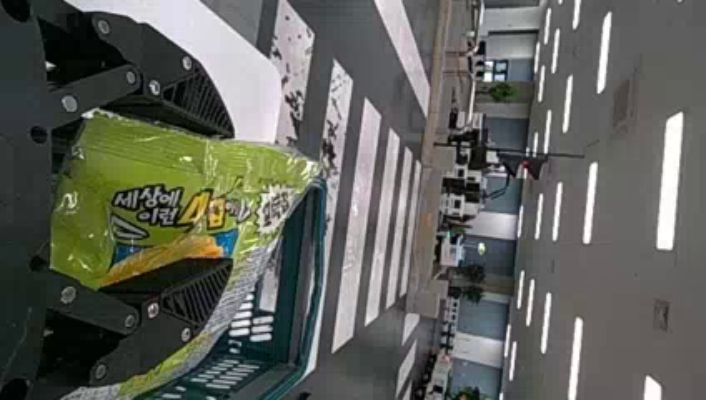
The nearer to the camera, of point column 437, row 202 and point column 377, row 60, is point column 377, row 60.
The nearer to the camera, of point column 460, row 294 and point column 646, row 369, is point column 646, row 369.
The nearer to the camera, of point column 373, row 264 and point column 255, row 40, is point column 255, row 40.
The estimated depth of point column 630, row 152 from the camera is 4.31 m.
